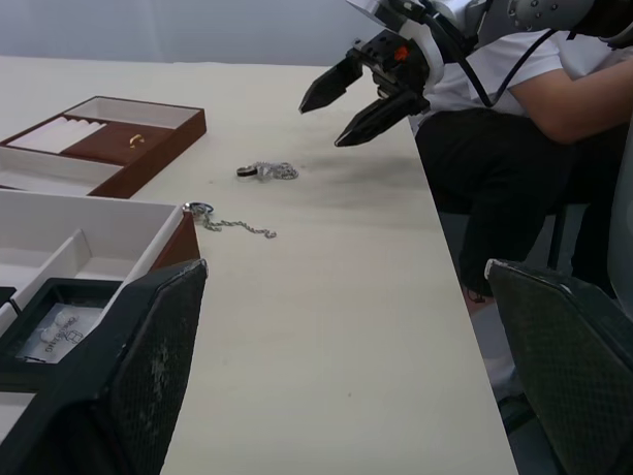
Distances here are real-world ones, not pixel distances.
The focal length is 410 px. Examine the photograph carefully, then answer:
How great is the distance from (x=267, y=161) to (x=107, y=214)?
0.198 m

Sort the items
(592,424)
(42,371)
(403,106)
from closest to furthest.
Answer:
(592,424) → (42,371) → (403,106)

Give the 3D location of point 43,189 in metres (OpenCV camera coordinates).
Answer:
(-0.261, -0.046, 0.382)

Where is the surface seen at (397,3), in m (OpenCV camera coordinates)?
(0.067, -0.193, 0.330)

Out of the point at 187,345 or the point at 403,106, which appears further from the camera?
the point at 403,106

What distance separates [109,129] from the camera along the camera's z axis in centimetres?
43.5

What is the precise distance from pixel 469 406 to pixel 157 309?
21.0 cm

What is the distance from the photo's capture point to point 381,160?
0.443 m

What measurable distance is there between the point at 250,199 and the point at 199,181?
6.5 cm

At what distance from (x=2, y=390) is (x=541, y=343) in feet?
0.859

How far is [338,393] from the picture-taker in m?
0.233

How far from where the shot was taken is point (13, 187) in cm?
38.7

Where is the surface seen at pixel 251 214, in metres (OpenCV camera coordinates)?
(-0.058, -0.021, 0.364)

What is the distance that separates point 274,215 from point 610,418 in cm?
31.5

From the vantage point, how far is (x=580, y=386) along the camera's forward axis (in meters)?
0.069

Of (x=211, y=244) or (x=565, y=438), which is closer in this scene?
(x=565, y=438)

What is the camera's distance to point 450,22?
0.345 meters

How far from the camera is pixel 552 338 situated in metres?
0.076

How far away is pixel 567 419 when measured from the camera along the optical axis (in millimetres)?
72

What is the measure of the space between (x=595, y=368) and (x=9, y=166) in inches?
19.77

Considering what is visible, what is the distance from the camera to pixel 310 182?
40.7cm

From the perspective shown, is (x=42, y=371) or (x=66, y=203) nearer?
(x=42, y=371)

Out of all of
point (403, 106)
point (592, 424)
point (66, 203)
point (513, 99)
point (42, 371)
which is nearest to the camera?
point (592, 424)
